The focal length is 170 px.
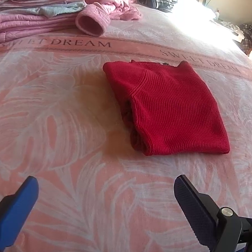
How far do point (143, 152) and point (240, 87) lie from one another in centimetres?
51.5

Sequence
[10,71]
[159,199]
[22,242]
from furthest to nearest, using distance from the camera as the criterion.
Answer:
[10,71]
[159,199]
[22,242]

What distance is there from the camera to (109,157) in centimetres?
26.4

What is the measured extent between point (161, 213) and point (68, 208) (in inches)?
5.16

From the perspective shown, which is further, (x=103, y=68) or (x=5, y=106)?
(x=103, y=68)

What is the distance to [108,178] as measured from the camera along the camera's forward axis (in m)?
0.241

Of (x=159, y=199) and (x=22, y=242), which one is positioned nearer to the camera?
(x=22, y=242)

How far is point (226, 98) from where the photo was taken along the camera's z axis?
17.69 inches

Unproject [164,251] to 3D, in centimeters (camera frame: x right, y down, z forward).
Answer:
(5.8, 16.8, 18.0)

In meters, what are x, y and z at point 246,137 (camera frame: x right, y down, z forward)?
(0.315, 0.027, 0.360)

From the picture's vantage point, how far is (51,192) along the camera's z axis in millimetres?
208

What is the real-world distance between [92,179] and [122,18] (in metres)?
0.810

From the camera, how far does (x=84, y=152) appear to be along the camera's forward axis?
26.0 centimetres

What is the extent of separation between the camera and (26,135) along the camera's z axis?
0.837ft

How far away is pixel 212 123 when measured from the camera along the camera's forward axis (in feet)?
1.051

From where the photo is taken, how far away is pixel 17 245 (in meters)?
0.146

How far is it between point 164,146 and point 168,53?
422 millimetres
